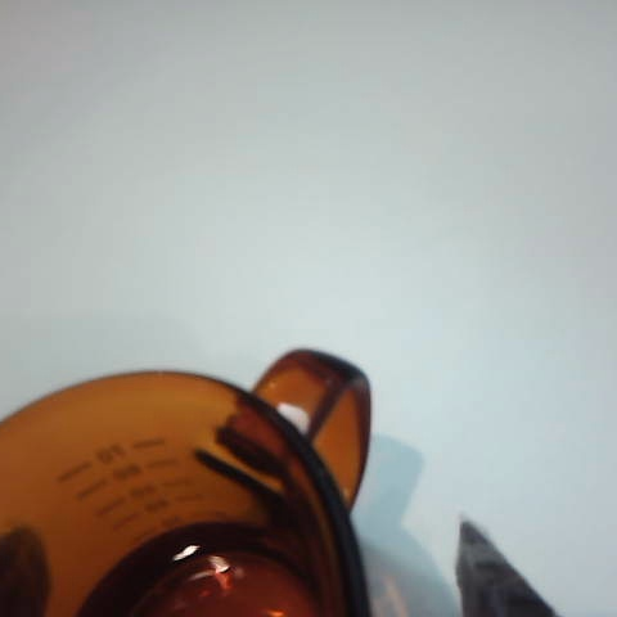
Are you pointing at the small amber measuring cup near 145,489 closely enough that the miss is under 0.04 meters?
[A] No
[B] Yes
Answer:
B
